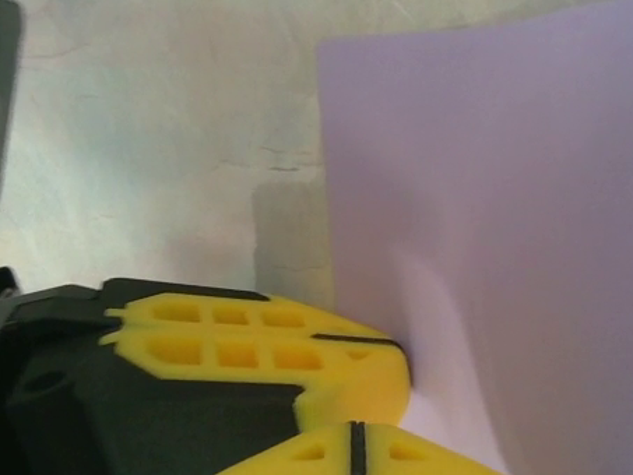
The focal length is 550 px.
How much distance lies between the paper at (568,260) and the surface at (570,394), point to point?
I get 0.028 meters.
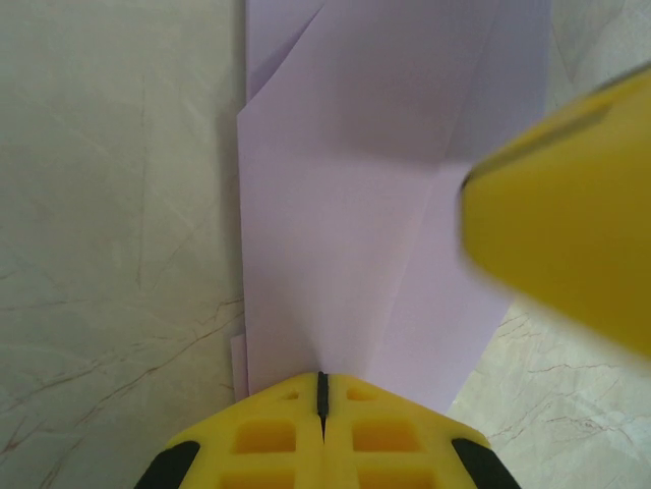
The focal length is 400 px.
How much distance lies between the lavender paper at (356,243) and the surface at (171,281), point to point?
I get 0.042 meters.
